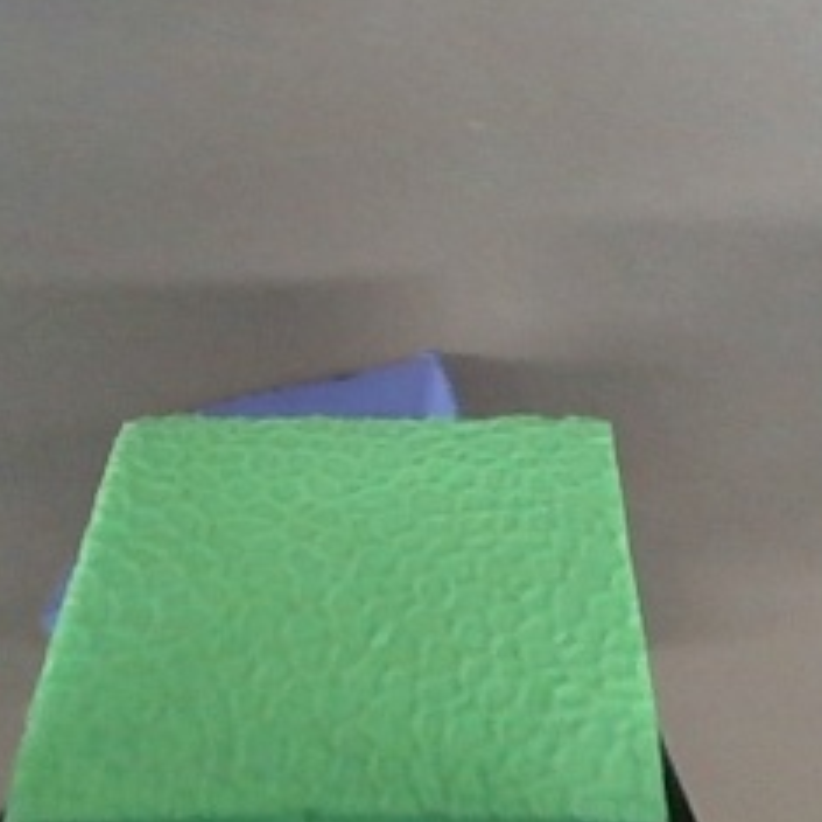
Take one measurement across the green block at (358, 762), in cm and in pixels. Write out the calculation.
True span ≈ 5.7 cm
Endpoints: (19, 762), (659, 762)
Span in pixels = 659 - 19 = 640 px
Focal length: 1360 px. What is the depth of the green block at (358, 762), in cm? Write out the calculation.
Depth = focal length * true span / span in pixels = 1360 * 5.7 / 640 = 12.1 cm
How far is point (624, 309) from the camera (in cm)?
24.9
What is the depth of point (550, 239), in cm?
24.4
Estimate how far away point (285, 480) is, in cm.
15.3
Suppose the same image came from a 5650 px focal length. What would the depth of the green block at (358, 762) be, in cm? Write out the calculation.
Depth = focal length * true span / span in pixels = 5650 * 5.7 / 640 = 50.3 cm
